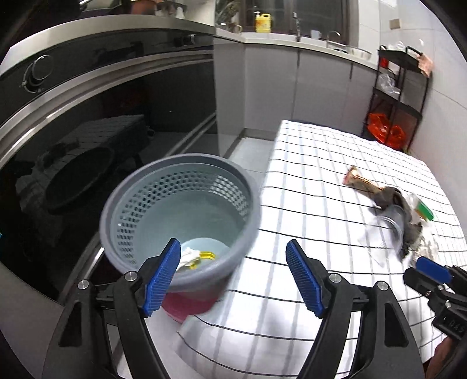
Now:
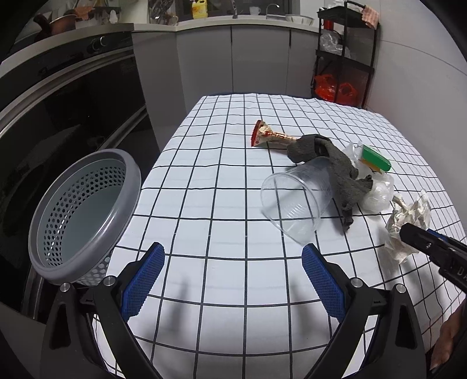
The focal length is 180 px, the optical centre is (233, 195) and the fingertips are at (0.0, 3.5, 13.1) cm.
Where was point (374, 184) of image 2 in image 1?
[422, 229]
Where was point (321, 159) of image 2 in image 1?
[396, 207]
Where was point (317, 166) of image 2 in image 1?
[394, 212]
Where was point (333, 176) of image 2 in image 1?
[404, 222]
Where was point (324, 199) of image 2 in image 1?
[393, 235]
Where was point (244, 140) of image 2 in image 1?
[336, 177]
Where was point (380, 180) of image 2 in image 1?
[425, 226]
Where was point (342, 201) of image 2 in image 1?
[408, 239]
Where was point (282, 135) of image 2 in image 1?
[368, 181]
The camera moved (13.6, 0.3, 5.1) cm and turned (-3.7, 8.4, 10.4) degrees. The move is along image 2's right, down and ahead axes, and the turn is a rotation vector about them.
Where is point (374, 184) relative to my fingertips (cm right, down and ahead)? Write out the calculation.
Same point in image 1: (422, 229)
Lens distortion: too large to triangulate
Depth by eye ≈ 17.7 cm
Right of the camera ≈ 17.9 cm
Down from the camera ≈ -1.4 cm
Offset = (right, down, depth) - fingertips = (17.9, -1.4, 17.7) - (0.0, 3.5, 13.1) = (17.9, -4.9, 4.6) cm
Is that point where the fingertips would close? no
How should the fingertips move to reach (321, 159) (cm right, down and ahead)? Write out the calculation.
Same point in image 1: (396, 207)
Lens distortion: too large to triangulate
Depth by eye ≈ 19.1 cm
Right of the camera ≈ 10.3 cm
Down from the camera ≈ -4.2 cm
Offset = (right, down, depth) - fingertips = (10.3, -4.2, 19.1) - (0.0, 3.5, 13.1) = (10.3, -7.7, 6.0) cm
Is that point where the fingertips would close? no
